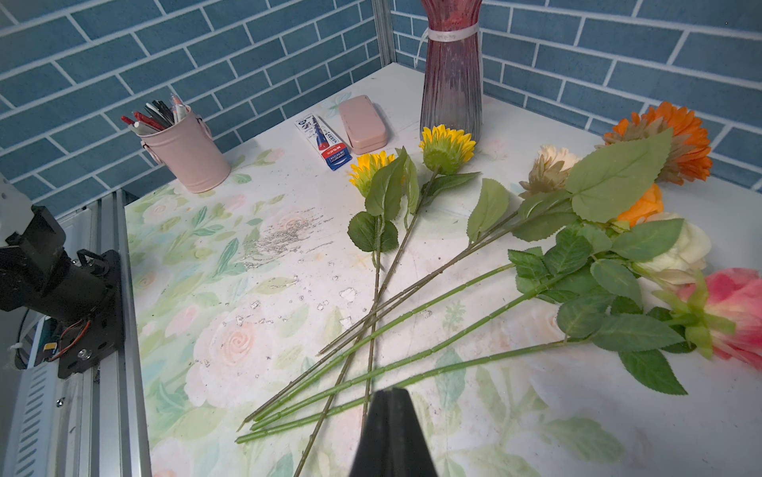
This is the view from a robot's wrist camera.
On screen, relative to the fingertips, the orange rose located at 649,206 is higher.
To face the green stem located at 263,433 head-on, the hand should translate 0.121 meters to the left and 0.180 meters down.
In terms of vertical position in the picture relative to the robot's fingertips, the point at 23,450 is further down.
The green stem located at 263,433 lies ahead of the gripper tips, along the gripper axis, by 0.095 meters.
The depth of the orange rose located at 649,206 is 0.285 meters.
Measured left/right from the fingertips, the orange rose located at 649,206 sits 0.279 meters to the right.
